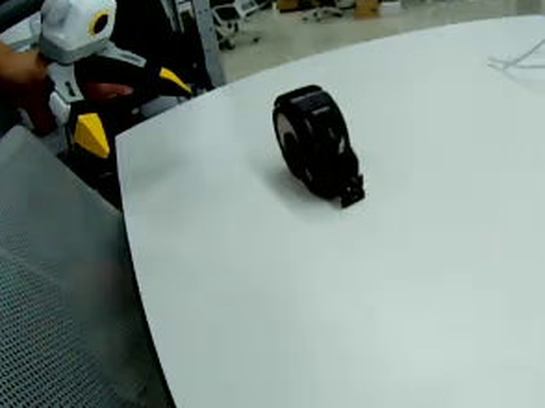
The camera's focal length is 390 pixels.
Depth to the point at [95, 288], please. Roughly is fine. 317 millimetres
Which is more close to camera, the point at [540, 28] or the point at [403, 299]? The point at [403, 299]
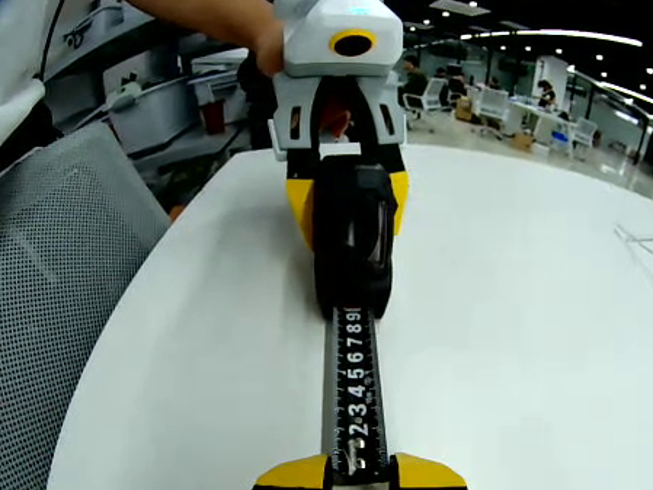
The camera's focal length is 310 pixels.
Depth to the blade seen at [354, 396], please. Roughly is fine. 131 millimetres
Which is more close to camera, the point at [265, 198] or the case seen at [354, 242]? The case seen at [354, 242]
